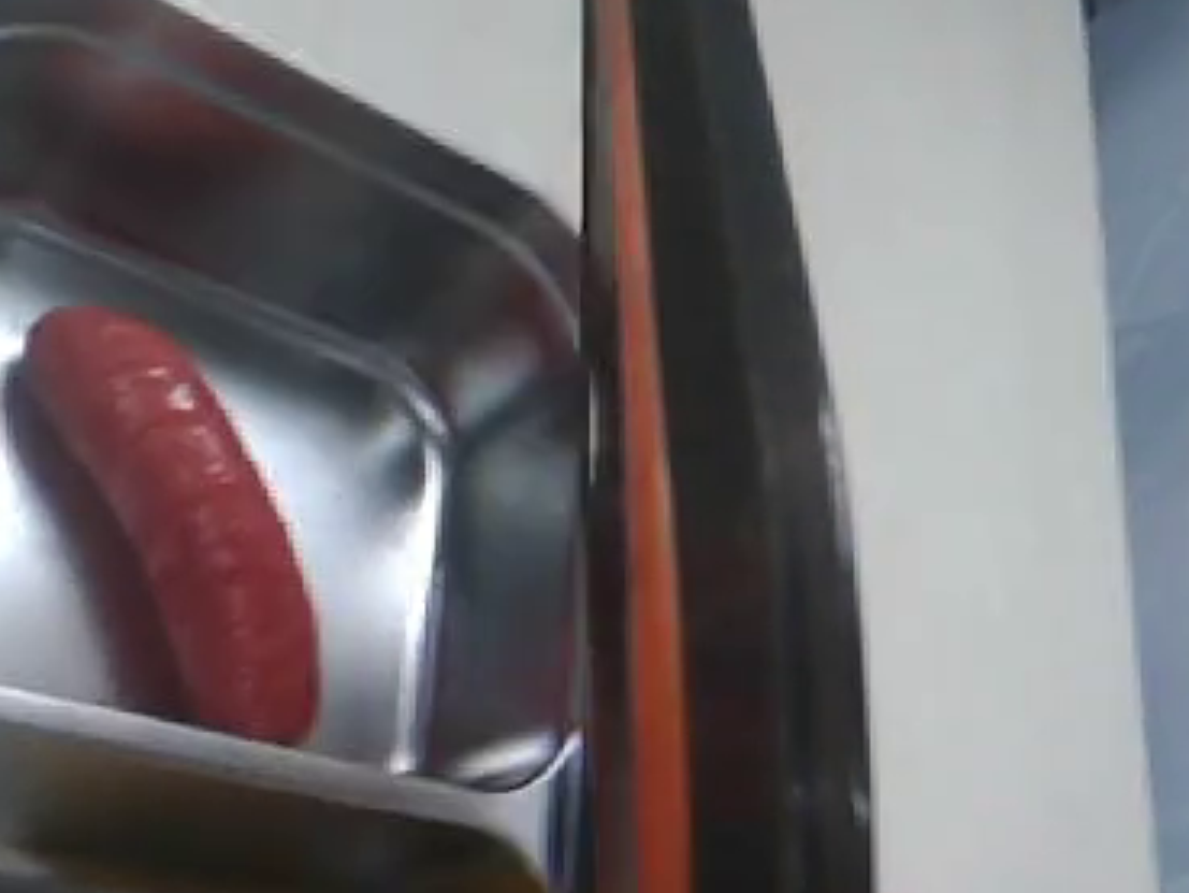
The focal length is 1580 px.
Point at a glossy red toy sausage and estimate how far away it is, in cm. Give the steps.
Position in the image: (127, 394)
Endpoints: (134, 547), (263, 481)
Apparent size = √((263 - 134)² + (547 - 481)²) = 145 px
Actual size ≈ 2.8 cm
Distance from the camera = focal length · actual size / apparent size = 1580 · 2.8 / 145 = 30.5 cm
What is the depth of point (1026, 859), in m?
0.500
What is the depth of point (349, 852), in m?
0.308
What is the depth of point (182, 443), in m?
0.318
